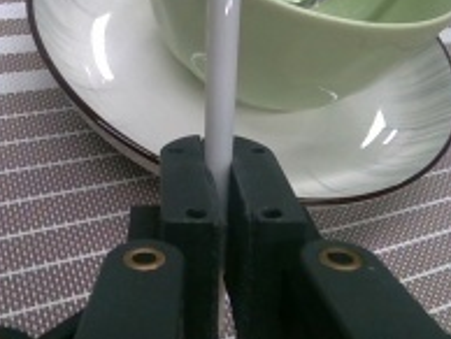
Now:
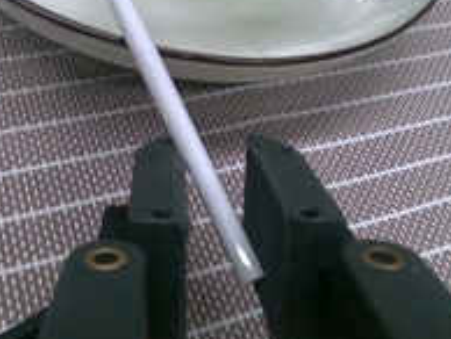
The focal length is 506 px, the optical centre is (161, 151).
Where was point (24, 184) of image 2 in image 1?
hidden
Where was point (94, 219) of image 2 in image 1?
hidden
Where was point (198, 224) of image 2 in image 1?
hidden
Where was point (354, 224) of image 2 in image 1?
hidden
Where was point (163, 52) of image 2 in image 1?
hidden
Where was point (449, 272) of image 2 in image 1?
out of view
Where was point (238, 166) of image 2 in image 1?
hidden
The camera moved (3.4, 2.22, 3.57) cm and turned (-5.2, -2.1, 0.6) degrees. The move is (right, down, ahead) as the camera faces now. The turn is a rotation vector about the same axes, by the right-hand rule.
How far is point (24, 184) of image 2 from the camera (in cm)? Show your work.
Same point in image 1: hidden, so can't triangulate
Estimated depth ≈ 12.8 cm
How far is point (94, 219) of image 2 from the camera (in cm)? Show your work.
Same point in image 1: hidden, so can't triangulate
Estimated depth ≈ 12.7 cm
